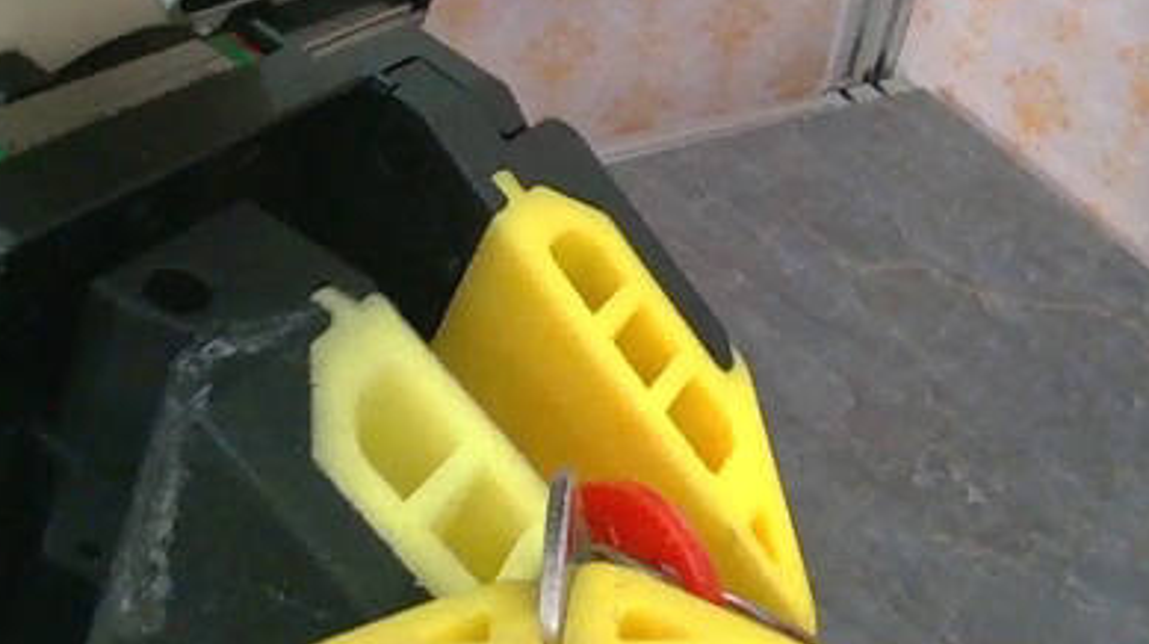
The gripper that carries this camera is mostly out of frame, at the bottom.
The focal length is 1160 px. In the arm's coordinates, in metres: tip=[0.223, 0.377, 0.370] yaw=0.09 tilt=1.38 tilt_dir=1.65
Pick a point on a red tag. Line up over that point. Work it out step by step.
Red tag: pixel (633, 521)
Spot straight below the gripper: below the picture
Error right in the picture ≈ 0.009 m
Error up in the picture ≈ 0.020 m
Picture right, in the arm's axes = (cos(yaw), sin(yaw)) = (cos(0.09), sin(0.09)) = (0.996, 0.090)
Picture up, in the arm's axes = (-sin(yaw), cos(yaw)) = (-0.090, 0.996)
Move = error right × picture right + error up × picture up = 0.009 × (0.996, 0.090) + 0.020 × (-0.090, 0.996) = (0.007, 0.021) m
Goal = tip + move = (0.223, 0.377) + (0.007, 0.021) = (0.230, 0.398) m
Distance to move = √(0.007² + 0.021²) = 0.022 m
Lined up before the move (within 0.02 m)? 0.022 ≥ 0.02, so no
